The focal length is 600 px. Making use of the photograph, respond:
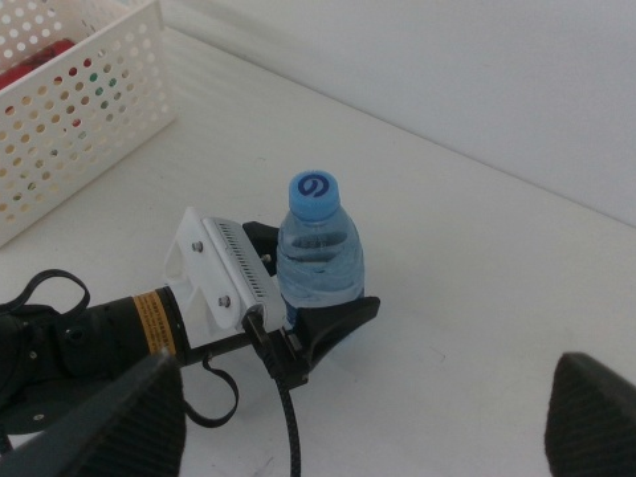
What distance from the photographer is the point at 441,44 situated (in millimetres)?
542

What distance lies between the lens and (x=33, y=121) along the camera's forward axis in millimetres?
506

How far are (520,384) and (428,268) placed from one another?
0.129 meters

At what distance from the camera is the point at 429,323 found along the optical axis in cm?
50.9

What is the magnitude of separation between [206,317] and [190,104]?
1.218 ft

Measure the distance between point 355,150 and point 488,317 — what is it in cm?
23.2

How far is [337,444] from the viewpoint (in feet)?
1.473

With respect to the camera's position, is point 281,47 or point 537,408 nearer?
point 537,408

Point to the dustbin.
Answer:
(43, 119)

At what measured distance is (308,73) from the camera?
2.248 ft

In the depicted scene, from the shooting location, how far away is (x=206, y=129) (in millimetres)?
662

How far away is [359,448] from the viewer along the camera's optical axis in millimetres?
446

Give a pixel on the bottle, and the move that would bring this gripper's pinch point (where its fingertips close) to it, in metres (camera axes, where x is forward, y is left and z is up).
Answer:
(317,245), offset (0.273, 0.010, 0.027)

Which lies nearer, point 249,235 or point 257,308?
point 257,308

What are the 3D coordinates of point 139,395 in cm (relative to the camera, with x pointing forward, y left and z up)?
(9.7, 2.8, -2.5)

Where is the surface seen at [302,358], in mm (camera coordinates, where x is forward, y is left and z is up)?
(400, 10, -80)

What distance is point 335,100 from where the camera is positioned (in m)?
0.689

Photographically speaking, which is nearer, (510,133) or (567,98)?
(567,98)

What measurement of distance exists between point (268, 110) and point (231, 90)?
0.187 feet
